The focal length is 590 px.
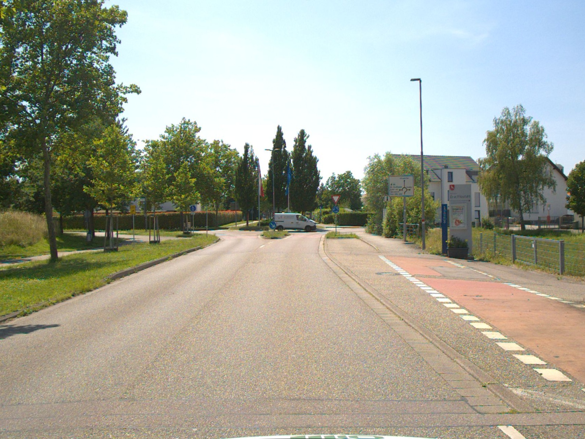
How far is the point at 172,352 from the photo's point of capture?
677 centimetres

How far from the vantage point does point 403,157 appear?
51.0m

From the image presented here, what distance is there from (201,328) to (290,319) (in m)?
1.43

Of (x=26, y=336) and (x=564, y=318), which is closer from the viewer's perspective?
(x=26, y=336)

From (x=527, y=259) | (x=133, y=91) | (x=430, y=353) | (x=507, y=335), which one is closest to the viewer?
(x=430, y=353)

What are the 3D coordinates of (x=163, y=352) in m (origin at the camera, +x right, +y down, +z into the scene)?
(-1.46, 1.43, 6.72)

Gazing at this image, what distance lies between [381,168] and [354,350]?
44.4 m

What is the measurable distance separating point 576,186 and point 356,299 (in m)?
61.4

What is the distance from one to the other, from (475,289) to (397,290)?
1.75 metres

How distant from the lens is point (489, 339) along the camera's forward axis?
747 centimetres

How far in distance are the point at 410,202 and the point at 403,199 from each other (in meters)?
0.61

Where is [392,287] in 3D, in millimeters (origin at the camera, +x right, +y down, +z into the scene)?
(2231, 1446, 13083)

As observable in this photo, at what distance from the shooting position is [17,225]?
43716 mm

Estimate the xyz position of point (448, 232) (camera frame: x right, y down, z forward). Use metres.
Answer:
(7.25, 0.57, 27.36)

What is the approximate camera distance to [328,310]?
10.1m

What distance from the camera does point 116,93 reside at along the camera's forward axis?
1080 inches

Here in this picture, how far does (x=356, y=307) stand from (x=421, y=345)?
10.8ft

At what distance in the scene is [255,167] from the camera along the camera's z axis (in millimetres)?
73160

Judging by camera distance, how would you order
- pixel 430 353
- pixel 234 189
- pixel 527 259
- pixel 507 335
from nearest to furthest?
pixel 430 353 < pixel 507 335 < pixel 527 259 < pixel 234 189

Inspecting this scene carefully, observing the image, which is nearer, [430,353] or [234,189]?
[430,353]

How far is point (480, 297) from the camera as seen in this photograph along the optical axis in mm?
11510

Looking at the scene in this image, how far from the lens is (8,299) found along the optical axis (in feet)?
39.4

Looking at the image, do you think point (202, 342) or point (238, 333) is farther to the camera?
point (238, 333)
